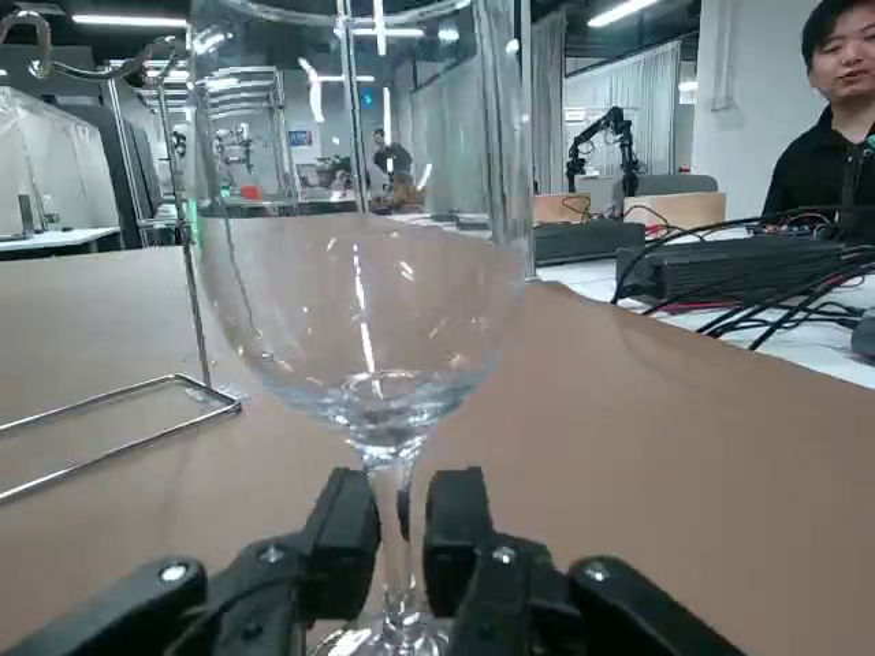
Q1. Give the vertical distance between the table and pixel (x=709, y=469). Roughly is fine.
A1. 0 centimetres.

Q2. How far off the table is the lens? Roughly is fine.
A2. 16 centimetres.

